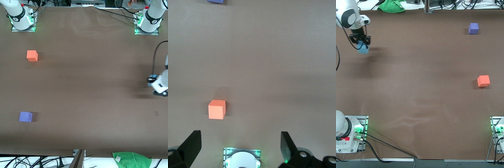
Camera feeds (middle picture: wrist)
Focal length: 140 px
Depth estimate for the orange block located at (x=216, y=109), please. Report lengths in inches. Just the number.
22.3
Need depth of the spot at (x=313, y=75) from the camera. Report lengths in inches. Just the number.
22.7
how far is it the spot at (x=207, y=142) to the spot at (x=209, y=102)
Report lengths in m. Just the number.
0.230
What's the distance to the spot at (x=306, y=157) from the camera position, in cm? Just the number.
10.0
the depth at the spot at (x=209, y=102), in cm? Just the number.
62.1
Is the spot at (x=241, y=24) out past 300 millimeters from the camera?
Yep
